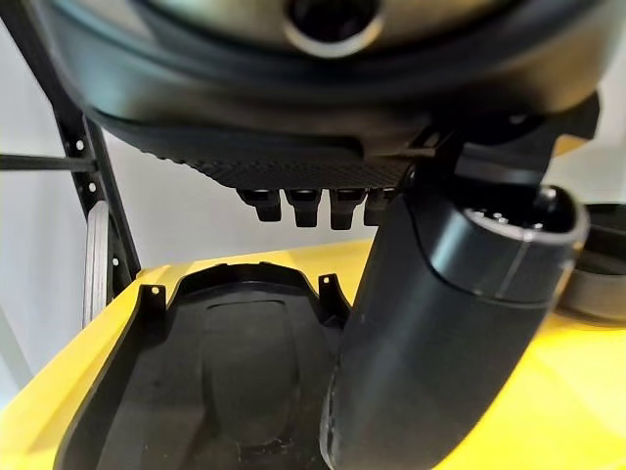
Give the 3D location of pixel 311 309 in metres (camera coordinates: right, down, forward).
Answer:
(-0.015, 0.057, 0.279)

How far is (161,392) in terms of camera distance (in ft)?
0.603

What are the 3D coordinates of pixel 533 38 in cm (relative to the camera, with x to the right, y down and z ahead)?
(2.7, -2.7, 3.8)

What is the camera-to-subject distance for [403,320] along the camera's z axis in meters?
0.057

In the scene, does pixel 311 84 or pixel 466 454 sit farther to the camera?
pixel 466 454

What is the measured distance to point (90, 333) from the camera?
29.0 cm

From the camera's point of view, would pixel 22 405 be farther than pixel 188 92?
Yes

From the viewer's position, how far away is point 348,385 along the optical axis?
0.072m

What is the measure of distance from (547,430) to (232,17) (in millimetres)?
208

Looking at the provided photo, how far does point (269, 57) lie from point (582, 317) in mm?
287

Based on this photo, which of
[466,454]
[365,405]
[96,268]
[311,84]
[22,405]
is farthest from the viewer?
[96,268]

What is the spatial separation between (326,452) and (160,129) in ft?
0.303

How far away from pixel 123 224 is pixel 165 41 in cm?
58.3

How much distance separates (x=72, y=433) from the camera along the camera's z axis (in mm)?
118

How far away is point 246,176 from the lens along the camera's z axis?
87 mm

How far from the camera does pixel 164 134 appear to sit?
56mm

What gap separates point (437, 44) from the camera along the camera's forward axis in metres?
0.040

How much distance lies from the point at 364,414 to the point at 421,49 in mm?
71

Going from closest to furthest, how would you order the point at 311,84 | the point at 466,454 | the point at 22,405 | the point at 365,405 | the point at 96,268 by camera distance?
the point at 311,84
the point at 365,405
the point at 466,454
the point at 22,405
the point at 96,268

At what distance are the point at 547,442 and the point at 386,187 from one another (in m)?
0.154

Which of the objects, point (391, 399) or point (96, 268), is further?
point (96, 268)

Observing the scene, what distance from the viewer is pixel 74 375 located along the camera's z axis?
0.744 feet

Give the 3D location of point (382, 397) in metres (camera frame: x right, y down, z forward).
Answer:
(0.012, 0.032, 0.064)
